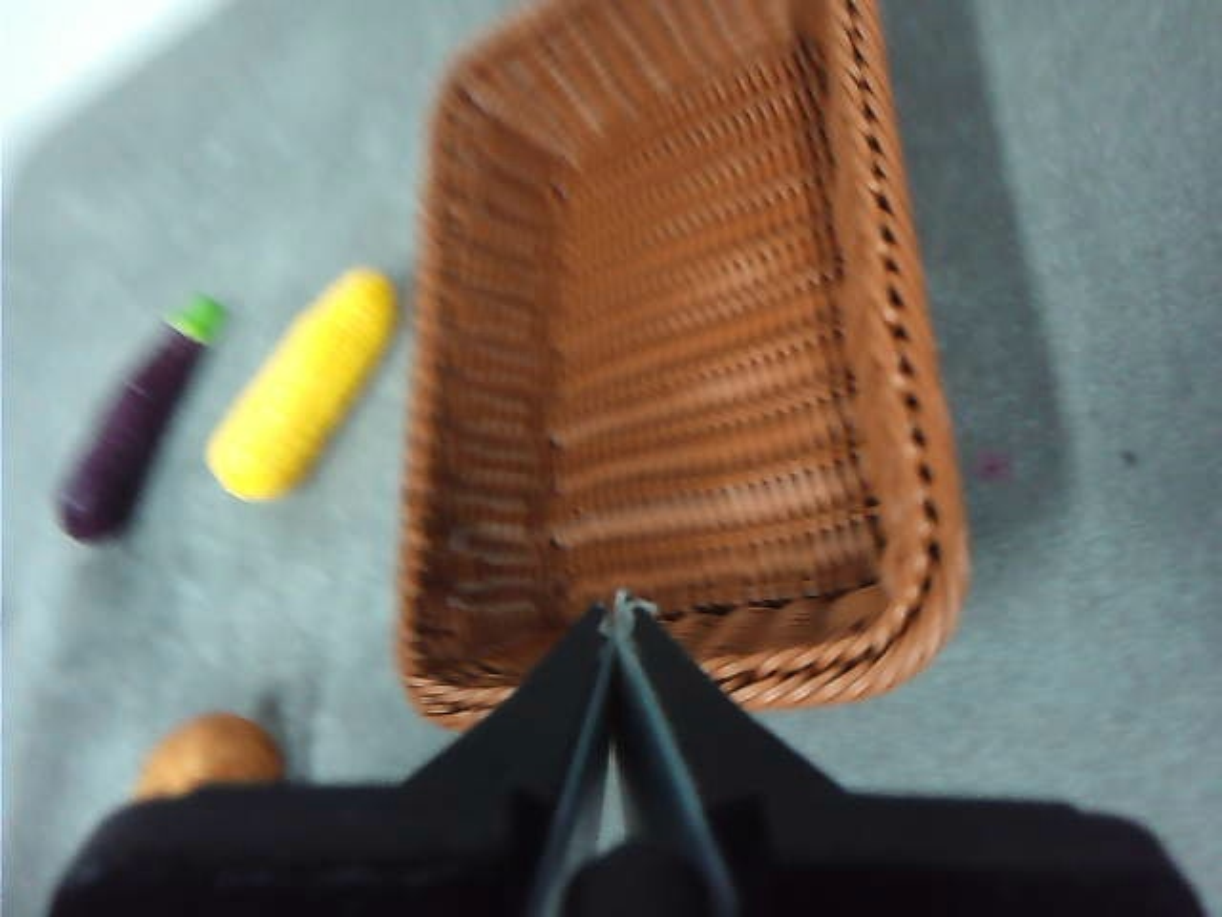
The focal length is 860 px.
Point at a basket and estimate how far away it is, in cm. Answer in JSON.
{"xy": [680, 405], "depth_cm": 32.3}
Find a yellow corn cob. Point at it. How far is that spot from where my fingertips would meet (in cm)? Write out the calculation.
Where the fingertips would meet: at (633, 662), depth ≈ 12.3 cm
Yellow corn cob: at (277, 425), depth ≈ 43.4 cm
Forward = object depth - fingertip depth = 43.4 - 12.3 = 31.1 cm
Right of the fingertips ≈ -17.6 cm
Down from the fingertips ≈ -4.5 cm
Distance = √(forward² + right² + down²) = √(31.1² + (-17.6)² + (-4.5)²) = 36.0 cm
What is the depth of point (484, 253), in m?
0.353
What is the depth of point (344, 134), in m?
0.543
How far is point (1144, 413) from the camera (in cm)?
25.4
